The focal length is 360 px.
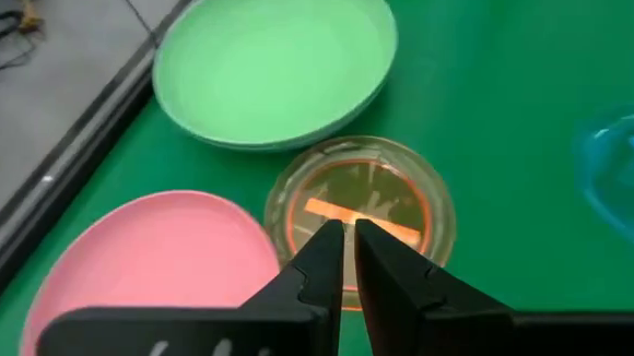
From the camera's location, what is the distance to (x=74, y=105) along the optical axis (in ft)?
5.515

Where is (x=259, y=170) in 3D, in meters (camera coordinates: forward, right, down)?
(0.347, -0.056, -0.007)

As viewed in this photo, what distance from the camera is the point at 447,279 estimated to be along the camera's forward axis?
6.8cm

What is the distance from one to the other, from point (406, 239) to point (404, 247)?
0.217m

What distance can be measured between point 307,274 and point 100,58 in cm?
220.4

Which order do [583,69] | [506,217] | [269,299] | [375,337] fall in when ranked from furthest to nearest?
[583,69] > [506,217] > [375,337] > [269,299]

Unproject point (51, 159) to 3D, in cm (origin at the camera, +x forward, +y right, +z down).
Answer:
(152.4, -116.0, -7.9)

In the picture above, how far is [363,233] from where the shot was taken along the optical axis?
0.312ft

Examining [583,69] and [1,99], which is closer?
[583,69]

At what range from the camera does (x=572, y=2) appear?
0.421m

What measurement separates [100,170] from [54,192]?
0.045 meters

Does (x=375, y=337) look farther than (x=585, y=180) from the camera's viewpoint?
No

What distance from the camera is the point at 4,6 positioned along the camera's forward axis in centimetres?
209.0

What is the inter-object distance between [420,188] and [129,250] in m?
0.264

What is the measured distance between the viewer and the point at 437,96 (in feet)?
1.216

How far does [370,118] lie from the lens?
1.198ft

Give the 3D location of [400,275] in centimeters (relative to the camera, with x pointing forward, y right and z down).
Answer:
(6.9, 1.6, 1.9)

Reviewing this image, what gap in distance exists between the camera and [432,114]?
1.180 feet

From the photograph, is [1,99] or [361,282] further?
[1,99]

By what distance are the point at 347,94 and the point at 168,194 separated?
7.70 inches

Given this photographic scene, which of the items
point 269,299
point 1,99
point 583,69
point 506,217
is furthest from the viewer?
point 1,99

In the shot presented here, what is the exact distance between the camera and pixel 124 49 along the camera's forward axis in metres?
1.846

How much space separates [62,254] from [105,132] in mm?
141
